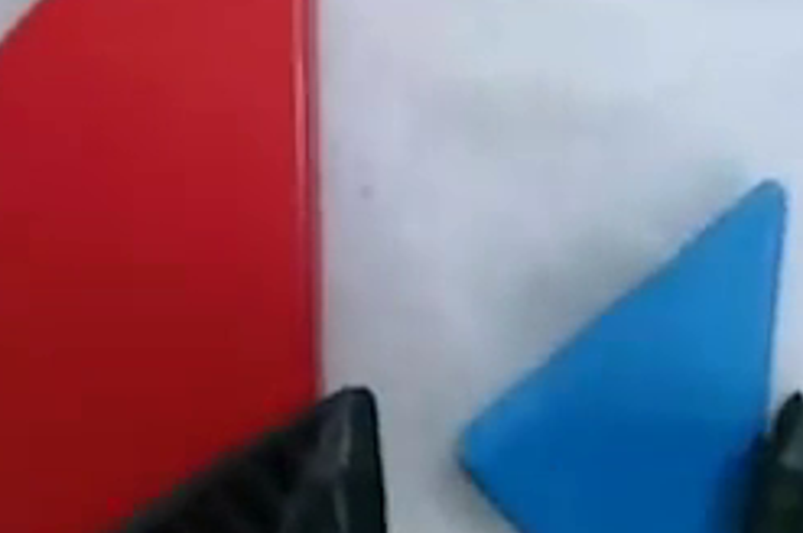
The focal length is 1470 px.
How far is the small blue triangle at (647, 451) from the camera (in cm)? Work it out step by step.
Physical size ≈ 2.4 cm
Edges: (468, 432), (746, 462)
Size in the image = √((746 − 468)² + (462 − 432)²) = 280 px
Distance = focal length × physical size ÷ size in the image = 1470 × 2.4 ÷ 280 = 12.6 cm
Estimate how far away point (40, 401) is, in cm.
13.0
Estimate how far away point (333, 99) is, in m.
0.13
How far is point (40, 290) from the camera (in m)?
0.13
